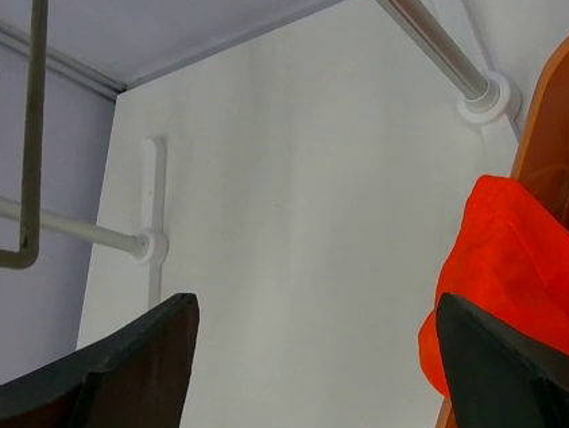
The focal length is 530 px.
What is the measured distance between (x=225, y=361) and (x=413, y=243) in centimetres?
28.8

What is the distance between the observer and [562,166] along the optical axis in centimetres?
39.3

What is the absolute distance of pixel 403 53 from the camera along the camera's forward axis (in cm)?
62.9

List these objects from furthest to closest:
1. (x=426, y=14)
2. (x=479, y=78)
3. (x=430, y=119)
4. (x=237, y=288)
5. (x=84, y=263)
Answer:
1. (x=84, y=263)
2. (x=237, y=288)
3. (x=430, y=119)
4. (x=479, y=78)
5. (x=426, y=14)

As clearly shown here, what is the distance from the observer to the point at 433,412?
0.487 meters

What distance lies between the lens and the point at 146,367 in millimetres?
109

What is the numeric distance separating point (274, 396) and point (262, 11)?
1.784 ft

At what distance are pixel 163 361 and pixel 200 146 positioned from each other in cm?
71.8

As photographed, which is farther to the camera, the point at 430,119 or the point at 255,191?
the point at 255,191

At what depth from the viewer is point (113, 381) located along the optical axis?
0.093m

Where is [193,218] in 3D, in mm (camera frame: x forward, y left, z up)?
(784, 132, -7)

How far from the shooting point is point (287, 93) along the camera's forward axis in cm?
73.4

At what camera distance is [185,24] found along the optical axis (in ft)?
2.775

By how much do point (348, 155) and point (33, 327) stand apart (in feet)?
1.948

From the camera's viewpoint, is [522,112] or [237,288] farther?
[237,288]

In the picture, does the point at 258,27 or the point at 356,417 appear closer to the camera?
the point at 356,417

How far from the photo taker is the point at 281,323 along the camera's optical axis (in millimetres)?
632

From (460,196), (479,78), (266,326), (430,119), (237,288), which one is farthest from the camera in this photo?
(237,288)

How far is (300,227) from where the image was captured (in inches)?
25.75

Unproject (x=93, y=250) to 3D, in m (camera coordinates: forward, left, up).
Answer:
(0.926, 0.326, -0.063)

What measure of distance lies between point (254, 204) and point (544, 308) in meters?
0.445

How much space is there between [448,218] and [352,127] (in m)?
0.178

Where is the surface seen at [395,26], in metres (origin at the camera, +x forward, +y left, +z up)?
(0.648, -0.137, 0.229)
